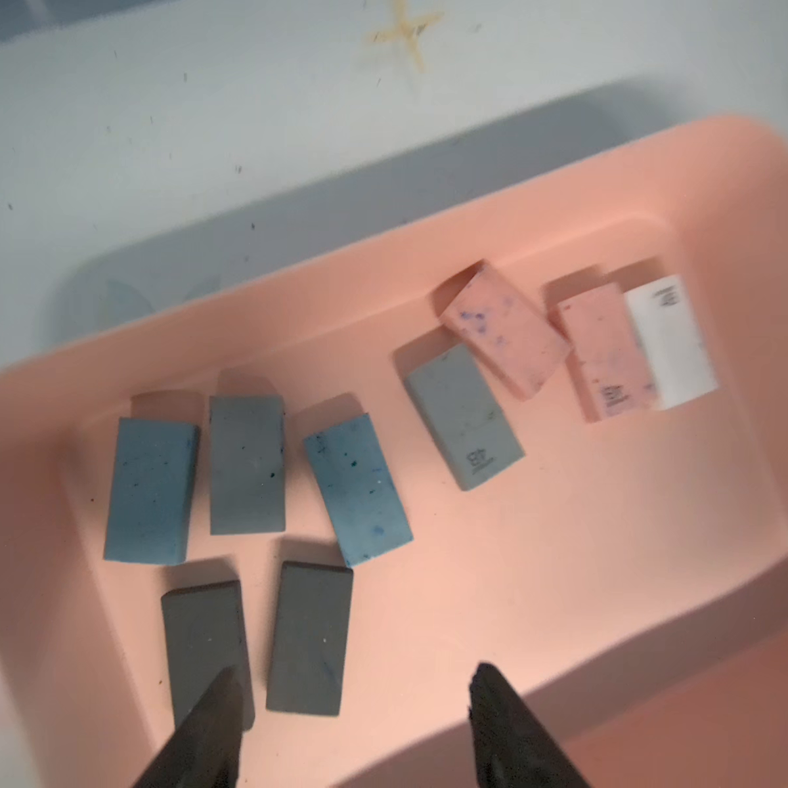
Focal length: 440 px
Determine the physical width of the blue eraser at column 342, row 450. Tell me briefly.
About 1.0 in across.

Can you estimate how long the grey eraser at column 447, row 387 is? Tell me briefly.
Best guess, 1.8 in.

Hey, how wide's the grey eraser at column 447, row 387? Tell me briefly.
Best guess: 1.1 in.

Please compare the dark eraser at column 202, row 611 and the salmon-pink storage box at column 701, row 576 and say which is nearer to the camera. Tell me briefly.
The dark eraser, by the look of it.

The grey eraser at column 447, row 387 is how far from the camera? Tell me briefly.
Around 6.3 in.

